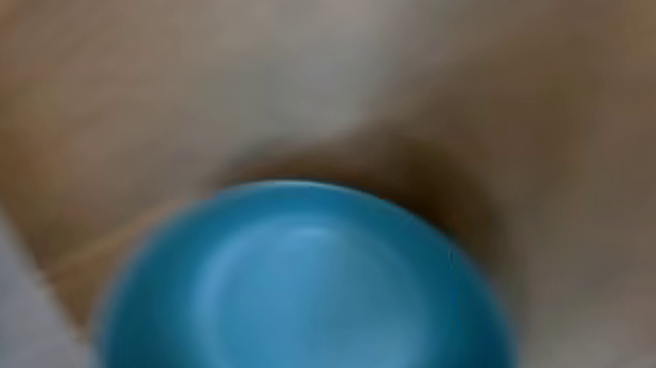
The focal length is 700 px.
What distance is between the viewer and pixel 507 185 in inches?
12.48

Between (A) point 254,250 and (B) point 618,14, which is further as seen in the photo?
(A) point 254,250

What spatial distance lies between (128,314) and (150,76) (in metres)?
0.108

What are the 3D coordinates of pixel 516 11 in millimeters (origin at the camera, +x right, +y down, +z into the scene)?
(80, -73, 301)

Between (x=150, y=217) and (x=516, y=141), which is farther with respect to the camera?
(x=150, y=217)

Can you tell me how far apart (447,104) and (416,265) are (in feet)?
0.242

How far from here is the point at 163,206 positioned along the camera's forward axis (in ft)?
1.099

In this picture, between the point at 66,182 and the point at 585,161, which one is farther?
the point at 66,182

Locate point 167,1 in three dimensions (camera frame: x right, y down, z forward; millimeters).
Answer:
(-73, -83, 314)

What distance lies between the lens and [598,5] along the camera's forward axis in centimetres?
29.7

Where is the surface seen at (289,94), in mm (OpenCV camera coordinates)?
(-18, -41, 318)

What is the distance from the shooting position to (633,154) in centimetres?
30.9

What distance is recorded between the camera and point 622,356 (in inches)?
12.95

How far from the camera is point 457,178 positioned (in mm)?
319

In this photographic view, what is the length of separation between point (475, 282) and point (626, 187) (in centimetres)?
7.8

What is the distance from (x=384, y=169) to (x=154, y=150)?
10.8 centimetres

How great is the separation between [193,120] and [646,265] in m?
0.215

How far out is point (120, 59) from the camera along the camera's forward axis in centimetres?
32.2

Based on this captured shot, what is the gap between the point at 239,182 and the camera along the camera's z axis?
0.329 metres

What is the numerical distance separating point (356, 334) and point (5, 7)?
8.89 inches

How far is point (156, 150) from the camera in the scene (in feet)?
1.081
